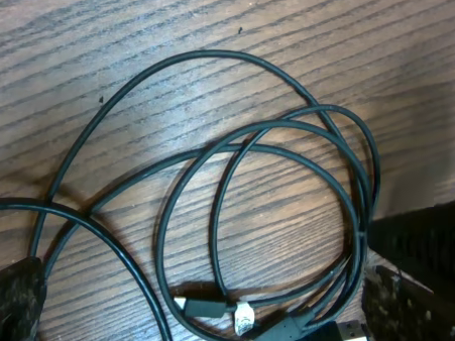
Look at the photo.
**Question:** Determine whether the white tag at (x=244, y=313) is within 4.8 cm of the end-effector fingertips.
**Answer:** No

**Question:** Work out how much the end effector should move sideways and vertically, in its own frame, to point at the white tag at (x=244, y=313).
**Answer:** 2.0 cm to the right and 8.0 cm down

